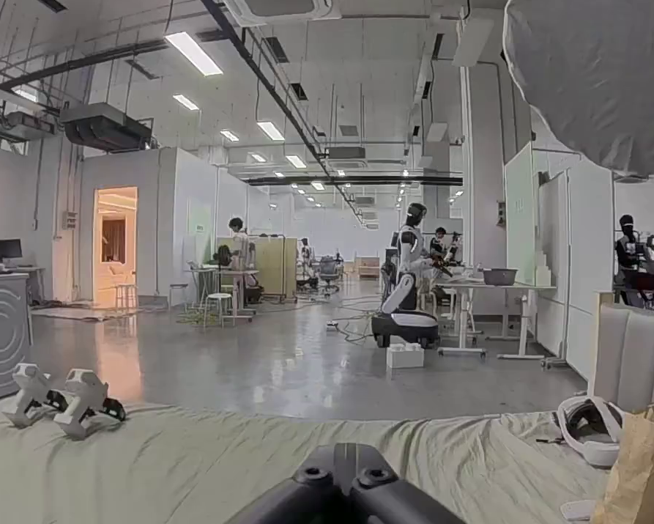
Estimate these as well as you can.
1. If I'm looking through this camera, how far away is the olive sheet @ [209, 478]?
About 0.82 m from the camera.
2. quick q: the spot at [8, 220] farther from cam than the spot at [90, 333]? Write 1 for yes and 0 for no.
1
3. How far is the spot at [212, 180] from where the picture was taken?
Looks like 8.11 m.
4. Taking the spot at [476, 252] as the reference, how far behind it is the spot at [324, 256] in depth?
The spot at [324, 256] is 1.99 m farther back.
5. Depth-wise, the spot at [83, 123] or the spot at [540, 372]: which comes first?
Pretty sure it's the spot at [540, 372].
